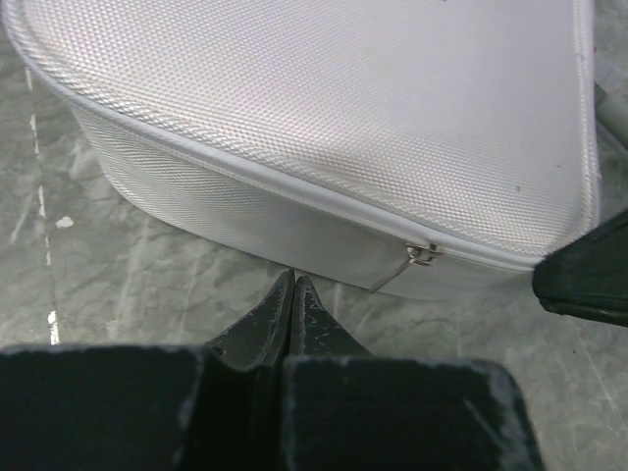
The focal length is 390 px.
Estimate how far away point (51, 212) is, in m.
0.182
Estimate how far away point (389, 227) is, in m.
0.127
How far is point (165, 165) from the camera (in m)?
0.132
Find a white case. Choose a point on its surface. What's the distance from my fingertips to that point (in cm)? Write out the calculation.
Where the fingertips would meet: pixel (297, 283), depth ≈ 14.9 cm
White case: pixel (389, 146), depth ≈ 12.8 cm
Forward = object depth − fingertip depth = 12.8 − 14.9 = -2.1 cm
Right of the fingertips ≈ 3.1 cm
Down from the fingertips ≈ -4.8 cm
Distance = √(forward² + right² + down²) = √((-2.1)² + 3.1² + (-4.8)²) = 6.1 cm
